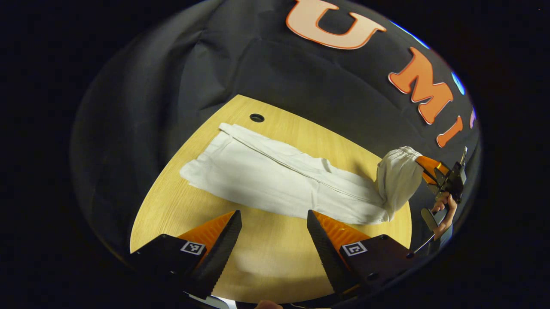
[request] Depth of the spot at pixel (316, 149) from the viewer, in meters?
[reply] Approximately 0.51 meters
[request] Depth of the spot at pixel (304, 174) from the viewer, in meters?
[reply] Approximately 0.40 meters
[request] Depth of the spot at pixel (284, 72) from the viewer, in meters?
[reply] Approximately 0.44 meters
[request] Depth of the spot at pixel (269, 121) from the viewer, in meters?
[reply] Approximately 0.53 meters
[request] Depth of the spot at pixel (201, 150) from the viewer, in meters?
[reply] Approximately 0.34 meters
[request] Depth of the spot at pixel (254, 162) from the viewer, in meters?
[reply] Approximately 0.38 meters
